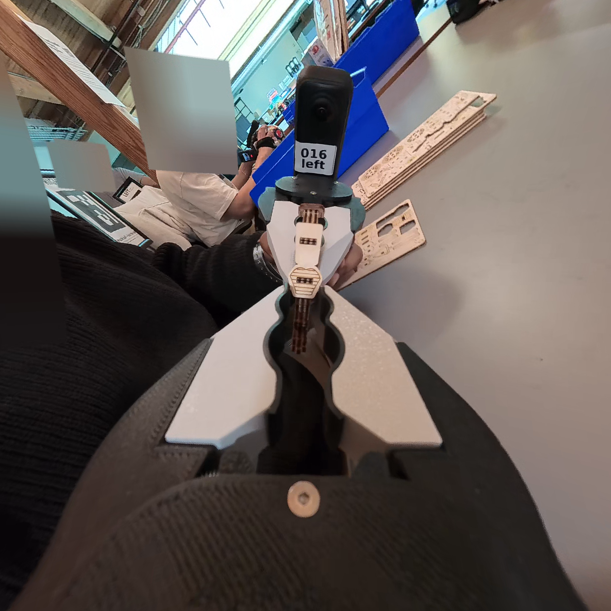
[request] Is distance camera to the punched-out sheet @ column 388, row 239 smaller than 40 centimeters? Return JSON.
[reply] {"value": true}
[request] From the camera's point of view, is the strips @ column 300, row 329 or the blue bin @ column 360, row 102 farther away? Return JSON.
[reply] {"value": "blue bin"}
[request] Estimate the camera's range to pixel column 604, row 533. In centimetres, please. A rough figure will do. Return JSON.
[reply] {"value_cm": 10}
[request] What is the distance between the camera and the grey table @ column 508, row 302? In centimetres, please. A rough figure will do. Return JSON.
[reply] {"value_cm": 17}
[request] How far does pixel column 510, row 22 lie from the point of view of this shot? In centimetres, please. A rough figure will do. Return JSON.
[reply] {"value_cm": 43}
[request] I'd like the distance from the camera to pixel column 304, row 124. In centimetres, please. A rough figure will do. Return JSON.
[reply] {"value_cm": 23}
